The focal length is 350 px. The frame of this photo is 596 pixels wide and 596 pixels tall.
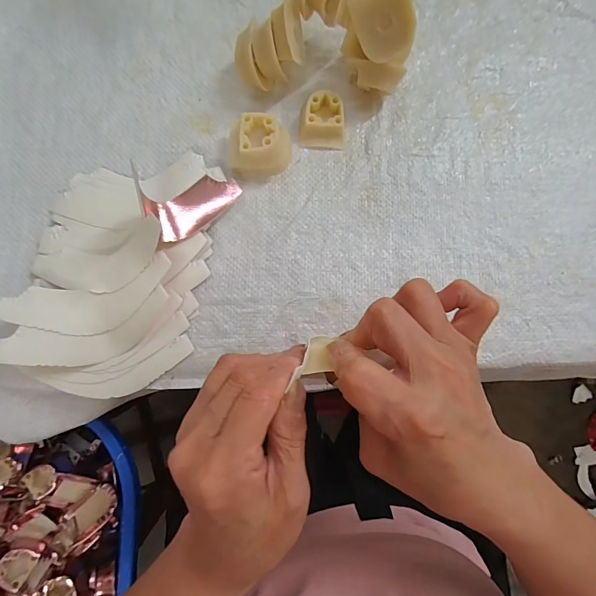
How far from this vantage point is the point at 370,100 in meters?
0.304

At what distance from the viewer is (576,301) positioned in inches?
11.24

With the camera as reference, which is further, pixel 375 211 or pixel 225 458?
pixel 375 211

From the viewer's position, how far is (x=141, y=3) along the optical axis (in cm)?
30.7

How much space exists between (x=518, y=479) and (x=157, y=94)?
366 mm

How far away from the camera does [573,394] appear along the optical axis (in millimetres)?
984

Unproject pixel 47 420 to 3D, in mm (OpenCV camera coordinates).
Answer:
(-196, 96, 277)

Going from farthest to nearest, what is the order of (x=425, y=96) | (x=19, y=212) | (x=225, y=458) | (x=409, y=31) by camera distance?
(x=425, y=96), (x=19, y=212), (x=409, y=31), (x=225, y=458)

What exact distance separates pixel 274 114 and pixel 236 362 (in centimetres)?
21.8

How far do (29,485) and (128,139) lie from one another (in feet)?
1.157

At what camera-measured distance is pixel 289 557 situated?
0.253m

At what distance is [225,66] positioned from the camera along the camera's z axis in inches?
11.89

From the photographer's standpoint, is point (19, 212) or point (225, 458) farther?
point (19, 212)

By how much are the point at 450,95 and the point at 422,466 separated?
30.4 cm

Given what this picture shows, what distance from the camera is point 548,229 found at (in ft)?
0.970

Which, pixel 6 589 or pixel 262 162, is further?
pixel 6 589

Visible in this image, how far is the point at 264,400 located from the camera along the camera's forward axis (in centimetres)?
16.1

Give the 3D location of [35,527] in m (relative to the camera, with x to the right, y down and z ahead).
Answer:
(-0.264, 0.231, 0.355)

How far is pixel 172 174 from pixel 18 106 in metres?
0.141

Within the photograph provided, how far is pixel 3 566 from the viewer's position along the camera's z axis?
1.079 ft

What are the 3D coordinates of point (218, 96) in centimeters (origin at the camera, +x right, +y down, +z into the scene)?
(-6.6, -16.9, 29.9)

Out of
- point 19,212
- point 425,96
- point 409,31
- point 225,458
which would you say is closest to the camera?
point 225,458

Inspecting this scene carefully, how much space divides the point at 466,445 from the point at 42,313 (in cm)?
26.4
